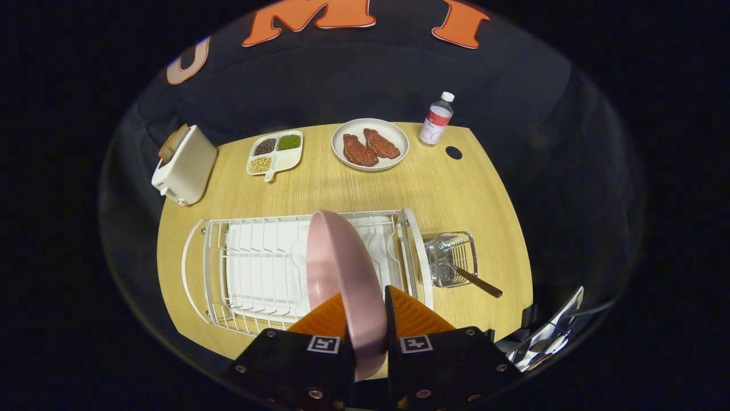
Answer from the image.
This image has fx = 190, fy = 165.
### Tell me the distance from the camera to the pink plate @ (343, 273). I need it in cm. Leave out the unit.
9.2

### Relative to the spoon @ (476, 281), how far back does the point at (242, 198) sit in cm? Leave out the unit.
14.4

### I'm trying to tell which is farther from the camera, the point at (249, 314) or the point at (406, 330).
point at (249, 314)

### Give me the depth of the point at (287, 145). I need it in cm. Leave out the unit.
43.2

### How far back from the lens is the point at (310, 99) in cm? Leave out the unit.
44.8

